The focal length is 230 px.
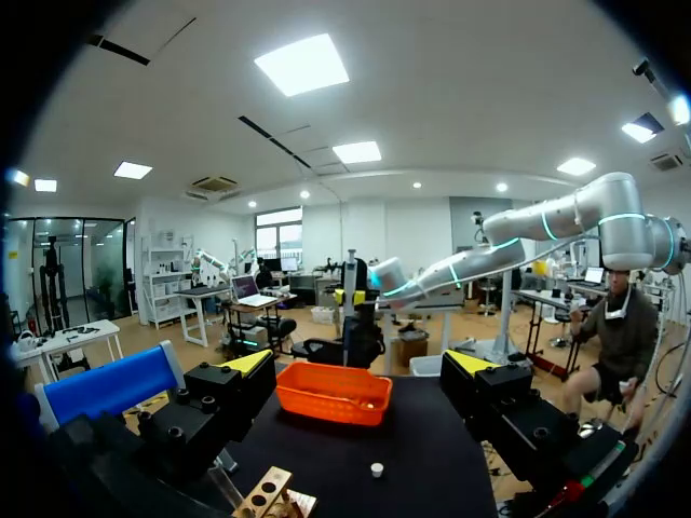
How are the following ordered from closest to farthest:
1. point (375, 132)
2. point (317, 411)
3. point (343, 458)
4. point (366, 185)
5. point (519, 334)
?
1. point (343, 458)
2. point (317, 411)
3. point (375, 132)
4. point (519, 334)
5. point (366, 185)

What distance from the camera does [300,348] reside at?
1893mm

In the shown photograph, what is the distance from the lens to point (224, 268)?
249.2 centimetres

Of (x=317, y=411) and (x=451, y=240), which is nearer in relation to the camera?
(x=317, y=411)

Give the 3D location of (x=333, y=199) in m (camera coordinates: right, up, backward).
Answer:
(-0.563, 1.677, -5.222)

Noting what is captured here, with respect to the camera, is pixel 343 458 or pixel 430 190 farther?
pixel 430 190

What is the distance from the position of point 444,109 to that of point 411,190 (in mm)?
2867

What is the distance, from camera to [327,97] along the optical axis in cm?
167.2

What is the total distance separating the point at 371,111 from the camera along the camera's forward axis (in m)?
1.95

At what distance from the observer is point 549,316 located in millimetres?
2971

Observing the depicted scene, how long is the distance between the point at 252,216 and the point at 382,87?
563.6 centimetres

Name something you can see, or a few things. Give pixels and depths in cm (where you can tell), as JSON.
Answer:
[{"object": "stopper", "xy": [377, 469]}, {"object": "orange bin", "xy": [336, 392], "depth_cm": 60.3}]

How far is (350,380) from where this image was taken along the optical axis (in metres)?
0.59

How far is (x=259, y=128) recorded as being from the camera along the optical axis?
2032 mm

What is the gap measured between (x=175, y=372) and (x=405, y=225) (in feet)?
17.45

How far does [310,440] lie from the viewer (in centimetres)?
39.7

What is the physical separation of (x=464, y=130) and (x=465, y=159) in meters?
0.93

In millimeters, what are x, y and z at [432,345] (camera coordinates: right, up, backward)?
(944, -951, -2657)
